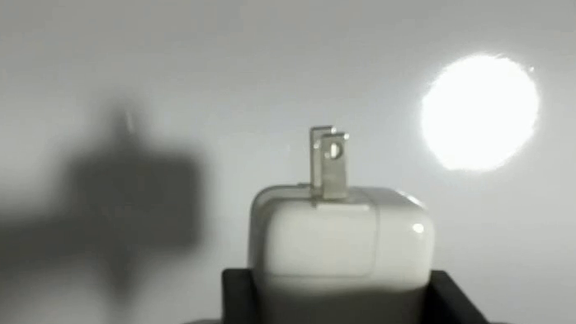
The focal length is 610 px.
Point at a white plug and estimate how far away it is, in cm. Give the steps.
Pixel: (342, 240)
Opposite edges: (248, 246), (433, 246)
Size in pixels = 433 - 248 = 185 px
True size ≈ 4.6 cm
Depth = focal length · true size / size in pixels = 610 · 4.6 / 185 = 15.2 cm
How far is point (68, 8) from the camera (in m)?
0.23
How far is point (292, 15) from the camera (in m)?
0.24
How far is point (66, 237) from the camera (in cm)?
25.0
